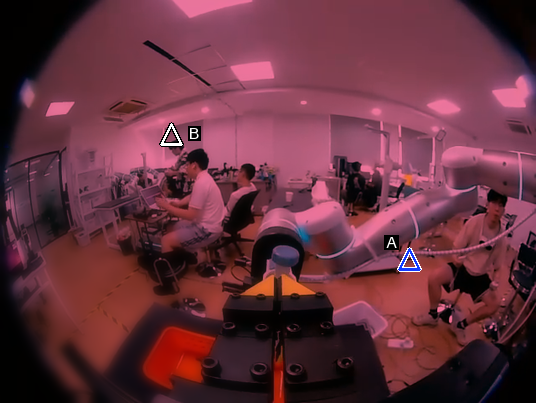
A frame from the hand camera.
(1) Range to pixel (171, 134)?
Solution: 4.73 meters
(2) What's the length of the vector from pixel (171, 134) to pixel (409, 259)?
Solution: 6.78 meters
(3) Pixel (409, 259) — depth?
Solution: 1.87 meters
